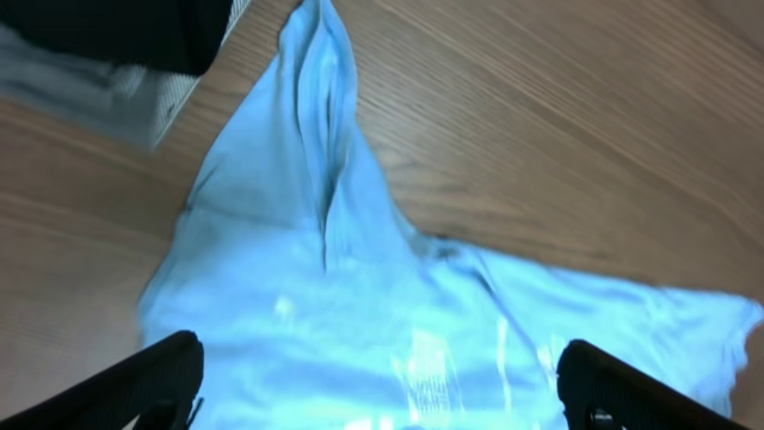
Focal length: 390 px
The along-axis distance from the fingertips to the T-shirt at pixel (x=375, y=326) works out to 183 mm.
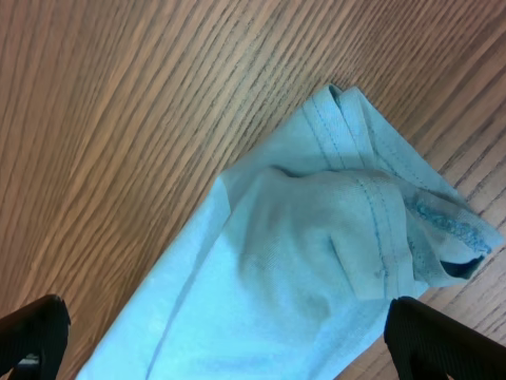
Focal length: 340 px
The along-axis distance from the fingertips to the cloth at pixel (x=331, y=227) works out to 65 mm.
